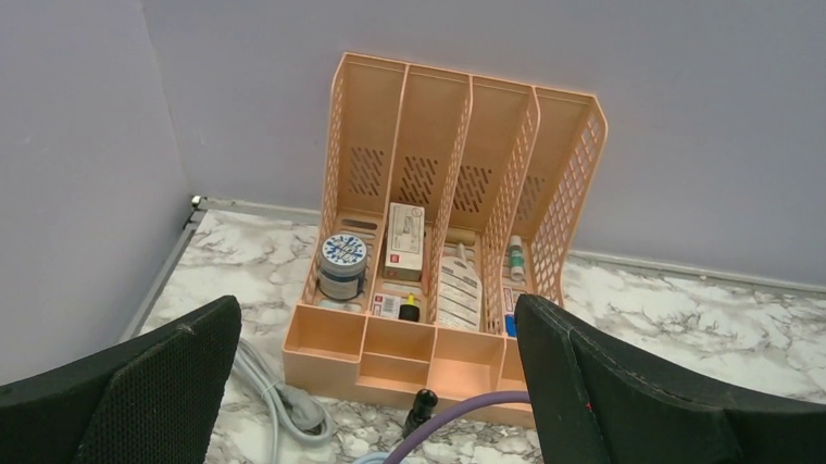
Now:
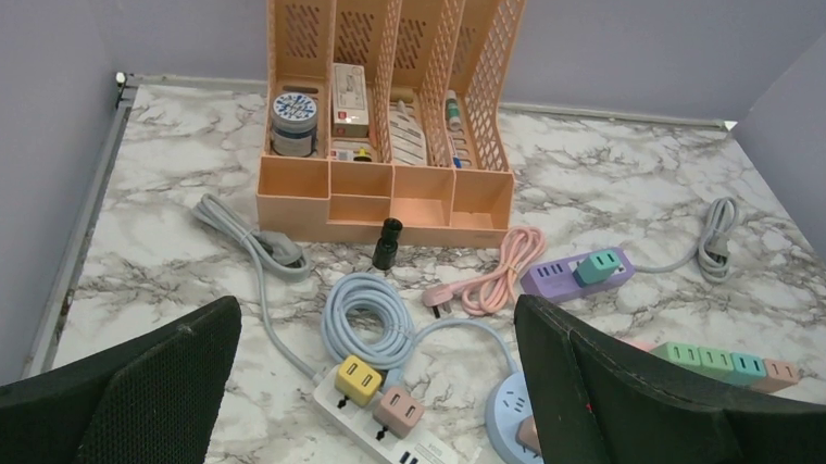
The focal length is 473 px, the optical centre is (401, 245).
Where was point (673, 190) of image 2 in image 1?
[783, 376]
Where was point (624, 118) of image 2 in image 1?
[718, 277]
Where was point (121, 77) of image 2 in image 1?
[196, 199]
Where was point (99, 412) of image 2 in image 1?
on the gripper
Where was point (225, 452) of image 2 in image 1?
out of view
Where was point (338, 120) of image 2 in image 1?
[390, 263]
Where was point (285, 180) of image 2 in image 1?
[319, 330]
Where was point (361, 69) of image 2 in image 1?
[421, 210]
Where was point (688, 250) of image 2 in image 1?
hidden
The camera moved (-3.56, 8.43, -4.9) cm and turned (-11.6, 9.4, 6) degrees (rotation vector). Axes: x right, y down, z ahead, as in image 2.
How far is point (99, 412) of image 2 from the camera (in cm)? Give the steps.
Same point in image 1: it moves with the camera, so can't triangulate
Depth by eye ≈ 7.8 cm
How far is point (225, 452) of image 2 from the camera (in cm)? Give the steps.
Same point in image 1: out of view, so can't triangulate
Depth by eye ≈ 45.9 cm
